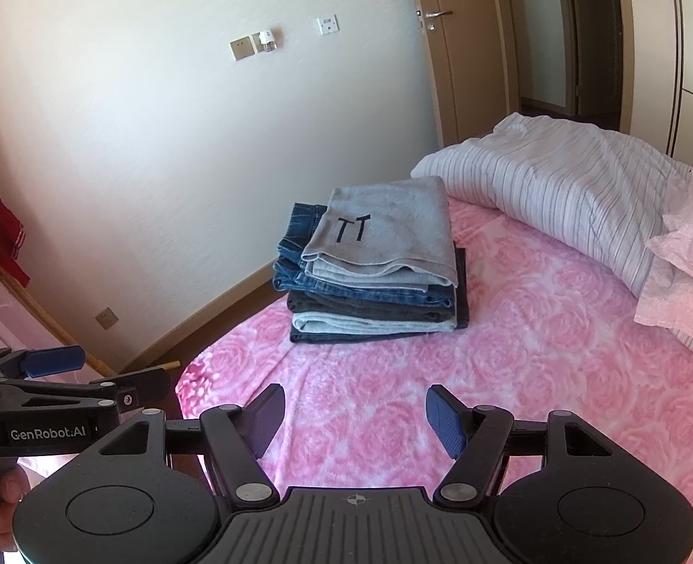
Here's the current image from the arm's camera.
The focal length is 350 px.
(1) distance camera point 346,146
(a) 217 cm (b) 149 cm
Solution: (b) 149 cm
(2) distance camera point 165,332
(a) 147 cm (b) 324 cm (c) 218 cm (d) 99 cm
Solution: (a) 147 cm
(3) distance camera point 558,190
(a) 165 cm (b) 99 cm (c) 59 cm (d) 35 cm
Solution: (c) 59 cm
(4) distance camera point 276,206
(a) 286 cm (b) 147 cm (c) 558 cm
Solution: (b) 147 cm
(5) distance camera point 222,379
(a) 41 cm (b) 59 cm
Solution: (b) 59 cm
(6) distance camera point 207,363
(a) 23 cm (b) 38 cm (c) 63 cm
Solution: (c) 63 cm
